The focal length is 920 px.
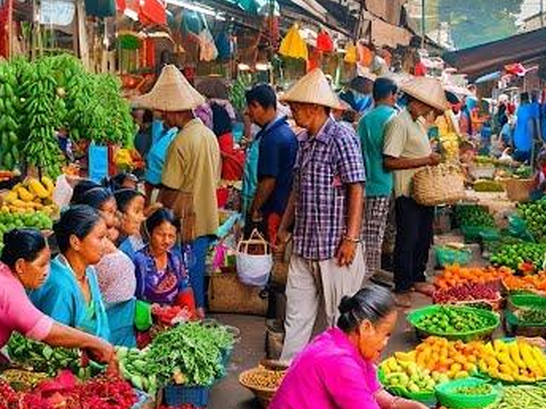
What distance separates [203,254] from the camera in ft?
23.3

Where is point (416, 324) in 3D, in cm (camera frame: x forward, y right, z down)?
(627, 99, 83)

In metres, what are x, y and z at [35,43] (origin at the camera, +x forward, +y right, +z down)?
(7.42, -1.88, -1.27)

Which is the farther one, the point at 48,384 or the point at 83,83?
the point at 83,83

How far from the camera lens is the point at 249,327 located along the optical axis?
23.7 ft

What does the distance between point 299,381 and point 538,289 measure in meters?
4.55

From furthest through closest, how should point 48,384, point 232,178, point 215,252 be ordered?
point 232,178 > point 215,252 > point 48,384

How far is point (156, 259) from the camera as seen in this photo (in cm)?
610

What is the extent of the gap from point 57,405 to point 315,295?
6.56ft

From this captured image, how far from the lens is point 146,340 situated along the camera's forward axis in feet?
19.3

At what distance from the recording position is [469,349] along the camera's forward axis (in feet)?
17.9

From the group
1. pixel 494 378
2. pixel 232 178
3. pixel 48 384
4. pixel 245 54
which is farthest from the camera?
pixel 245 54

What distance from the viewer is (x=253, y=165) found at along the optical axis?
7.72 meters

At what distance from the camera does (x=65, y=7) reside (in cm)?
853

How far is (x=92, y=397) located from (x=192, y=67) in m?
8.27

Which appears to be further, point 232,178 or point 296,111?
point 232,178

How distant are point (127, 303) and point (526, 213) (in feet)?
20.5

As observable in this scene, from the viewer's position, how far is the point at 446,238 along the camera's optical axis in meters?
11.7

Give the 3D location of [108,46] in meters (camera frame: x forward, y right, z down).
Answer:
(10.09, -1.77, -1.70)

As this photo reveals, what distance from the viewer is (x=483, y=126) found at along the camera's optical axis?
31054 millimetres

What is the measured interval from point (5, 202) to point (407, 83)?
11.2 feet

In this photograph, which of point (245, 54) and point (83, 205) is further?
point (245, 54)

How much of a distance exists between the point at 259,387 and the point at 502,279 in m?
3.38
